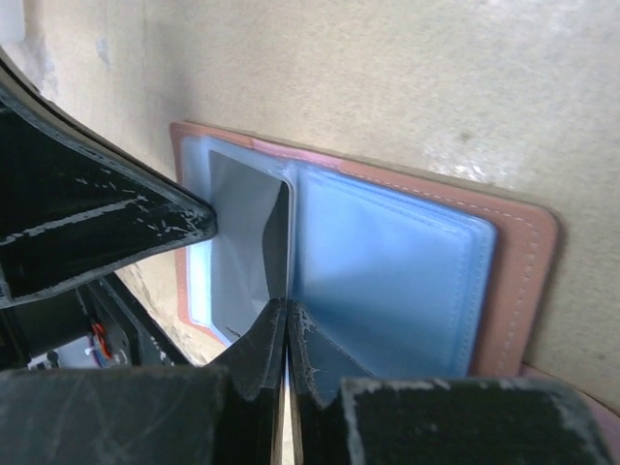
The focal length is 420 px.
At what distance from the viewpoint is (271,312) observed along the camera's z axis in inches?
4.90

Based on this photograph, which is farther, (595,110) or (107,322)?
(107,322)

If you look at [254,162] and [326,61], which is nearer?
[326,61]

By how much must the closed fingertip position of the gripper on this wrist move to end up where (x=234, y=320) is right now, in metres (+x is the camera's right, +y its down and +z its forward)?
(-0.028, 0.014, 0.051)

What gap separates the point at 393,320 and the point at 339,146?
5.4 cm

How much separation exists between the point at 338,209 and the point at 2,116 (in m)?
0.11

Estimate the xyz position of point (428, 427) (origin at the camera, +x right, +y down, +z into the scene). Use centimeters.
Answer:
(0.9, 1.4, 3.0)

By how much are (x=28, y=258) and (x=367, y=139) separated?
0.12m

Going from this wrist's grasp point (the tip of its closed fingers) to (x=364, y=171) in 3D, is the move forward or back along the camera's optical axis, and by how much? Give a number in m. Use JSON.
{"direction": "back", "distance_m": 0.026}

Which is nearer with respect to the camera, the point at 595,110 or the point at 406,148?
the point at 595,110

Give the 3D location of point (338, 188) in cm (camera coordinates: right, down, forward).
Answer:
(0.9, -1.3, 12.9)

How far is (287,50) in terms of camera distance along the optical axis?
0.13 meters

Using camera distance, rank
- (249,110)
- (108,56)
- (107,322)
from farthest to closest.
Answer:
(107,322) > (108,56) > (249,110)

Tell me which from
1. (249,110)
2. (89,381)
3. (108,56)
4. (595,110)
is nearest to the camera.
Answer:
(89,381)

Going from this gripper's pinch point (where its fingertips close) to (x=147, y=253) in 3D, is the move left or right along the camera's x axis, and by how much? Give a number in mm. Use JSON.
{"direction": "left", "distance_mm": 56}

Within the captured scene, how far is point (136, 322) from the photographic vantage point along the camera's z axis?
0.33 meters

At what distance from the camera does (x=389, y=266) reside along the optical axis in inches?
4.80

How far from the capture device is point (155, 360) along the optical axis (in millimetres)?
319

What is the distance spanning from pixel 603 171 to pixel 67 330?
0.40 metres

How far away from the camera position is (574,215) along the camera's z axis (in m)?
0.09

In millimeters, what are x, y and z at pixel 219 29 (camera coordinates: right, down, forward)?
(-32, -73, 149)

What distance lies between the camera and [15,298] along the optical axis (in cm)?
13.6

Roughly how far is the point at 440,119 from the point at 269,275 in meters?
0.09

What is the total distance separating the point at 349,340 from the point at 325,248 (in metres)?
0.03

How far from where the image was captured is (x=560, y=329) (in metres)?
0.10

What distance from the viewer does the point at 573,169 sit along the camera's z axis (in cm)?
8.5

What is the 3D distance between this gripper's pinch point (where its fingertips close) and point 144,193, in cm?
7.0
